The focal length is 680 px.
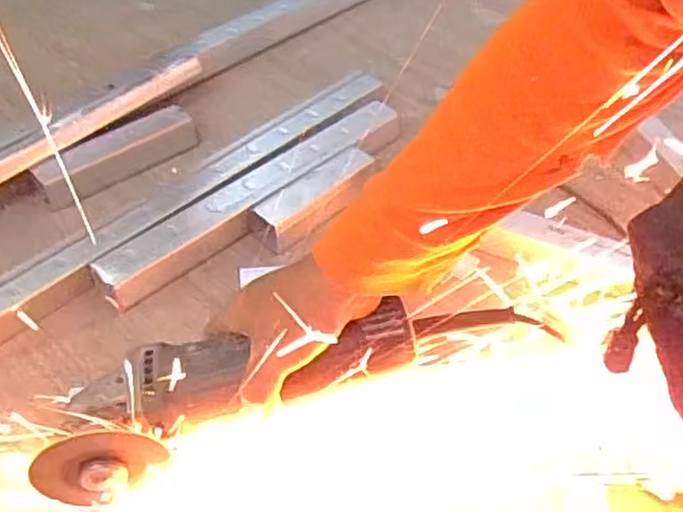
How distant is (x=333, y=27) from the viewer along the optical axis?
0.95m

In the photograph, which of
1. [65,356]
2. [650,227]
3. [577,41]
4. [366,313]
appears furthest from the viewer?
[65,356]

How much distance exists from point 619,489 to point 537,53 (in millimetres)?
354

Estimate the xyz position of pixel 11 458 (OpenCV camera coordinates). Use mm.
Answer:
(-249, 153, 514)

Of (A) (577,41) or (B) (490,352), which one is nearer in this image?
(A) (577,41)

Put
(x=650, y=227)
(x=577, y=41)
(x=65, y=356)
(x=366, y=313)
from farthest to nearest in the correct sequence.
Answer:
(x=65, y=356) > (x=366, y=313) > (x=577, y=41) > (x=650, y=227)

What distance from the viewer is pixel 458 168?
380mm

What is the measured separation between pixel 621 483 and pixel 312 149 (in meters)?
0.43

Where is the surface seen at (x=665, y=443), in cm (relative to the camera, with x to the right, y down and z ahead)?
(26.1, 15.1, 54.2)

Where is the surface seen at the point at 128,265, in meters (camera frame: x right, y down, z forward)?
(-0.192, 0.008, 0.614)

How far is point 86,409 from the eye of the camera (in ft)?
1.47

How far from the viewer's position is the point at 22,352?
585mm

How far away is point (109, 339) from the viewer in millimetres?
605

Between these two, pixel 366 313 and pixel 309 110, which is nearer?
pixel 366 313

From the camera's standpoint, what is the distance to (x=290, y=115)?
0.75 m

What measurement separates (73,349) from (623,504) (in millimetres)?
471

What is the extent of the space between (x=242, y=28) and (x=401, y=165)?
22.03 inches

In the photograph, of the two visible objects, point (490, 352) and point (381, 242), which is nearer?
point (381, 242)

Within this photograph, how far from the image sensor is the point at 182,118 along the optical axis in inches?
30.13

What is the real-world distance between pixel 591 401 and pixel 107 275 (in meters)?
0.43

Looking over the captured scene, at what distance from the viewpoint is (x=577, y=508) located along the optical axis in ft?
1.69

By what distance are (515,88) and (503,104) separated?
10mm

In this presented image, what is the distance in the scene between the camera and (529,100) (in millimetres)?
358
